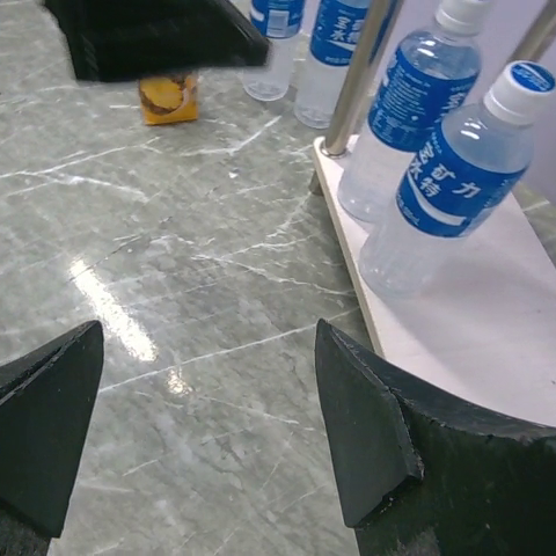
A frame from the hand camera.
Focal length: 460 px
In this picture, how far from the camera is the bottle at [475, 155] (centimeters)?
About 27.1 cm.
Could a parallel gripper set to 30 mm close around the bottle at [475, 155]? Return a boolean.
False
